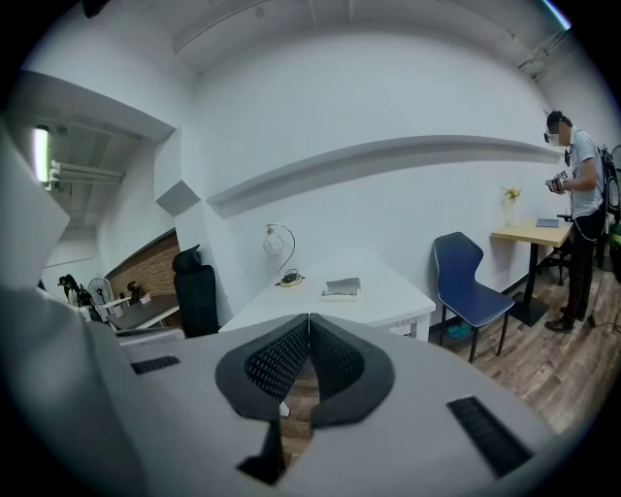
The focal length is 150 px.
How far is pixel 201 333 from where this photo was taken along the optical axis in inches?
31.15

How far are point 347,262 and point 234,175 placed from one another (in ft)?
3.192

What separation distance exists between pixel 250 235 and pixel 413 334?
1.124m

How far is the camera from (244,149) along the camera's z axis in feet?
2.714

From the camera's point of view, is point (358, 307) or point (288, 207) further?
point (288, 207)

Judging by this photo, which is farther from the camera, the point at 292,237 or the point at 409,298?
the point at 292,237

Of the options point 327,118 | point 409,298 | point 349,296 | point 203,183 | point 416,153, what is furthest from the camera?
point 203,183

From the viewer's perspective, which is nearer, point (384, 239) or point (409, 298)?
point (409, 298)

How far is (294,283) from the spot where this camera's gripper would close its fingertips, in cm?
81.1

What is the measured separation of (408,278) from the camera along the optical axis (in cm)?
92.3

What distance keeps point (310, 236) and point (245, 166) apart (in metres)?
0.639

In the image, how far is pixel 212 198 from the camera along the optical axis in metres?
0.935

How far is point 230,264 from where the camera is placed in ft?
3.494

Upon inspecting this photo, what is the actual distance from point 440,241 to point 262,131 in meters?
1.417

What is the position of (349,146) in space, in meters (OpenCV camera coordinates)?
(0.220, -0.573, 0.730)

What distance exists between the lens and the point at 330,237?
3.203 feet

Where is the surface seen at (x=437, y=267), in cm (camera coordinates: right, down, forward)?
(81.4, 13.7, 77.5)

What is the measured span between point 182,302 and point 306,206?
3.791ft

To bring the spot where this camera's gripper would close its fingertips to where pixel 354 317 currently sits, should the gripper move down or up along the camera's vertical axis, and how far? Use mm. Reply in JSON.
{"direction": "down", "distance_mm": 175}

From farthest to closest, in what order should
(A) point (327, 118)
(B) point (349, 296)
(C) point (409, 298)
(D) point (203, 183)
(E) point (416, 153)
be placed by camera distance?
(D) point (203, 183)
(E) point (416, 153)
(A) point (327, 118)
(B) point (349, 296)
(C) point (409, 298)

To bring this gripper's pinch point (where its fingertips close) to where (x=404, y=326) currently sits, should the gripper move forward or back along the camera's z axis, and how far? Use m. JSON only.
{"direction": "forward", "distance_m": 0.286}

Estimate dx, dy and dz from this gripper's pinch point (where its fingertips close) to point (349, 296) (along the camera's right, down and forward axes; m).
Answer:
(0.159, 0.145, 0.445)

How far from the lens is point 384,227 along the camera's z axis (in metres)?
0.910

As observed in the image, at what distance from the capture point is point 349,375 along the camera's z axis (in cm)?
6.2

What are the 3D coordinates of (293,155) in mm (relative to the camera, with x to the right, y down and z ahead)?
(-106, -538, 788)

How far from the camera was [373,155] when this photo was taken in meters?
0.857

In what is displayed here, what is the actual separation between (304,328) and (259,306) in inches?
27.05
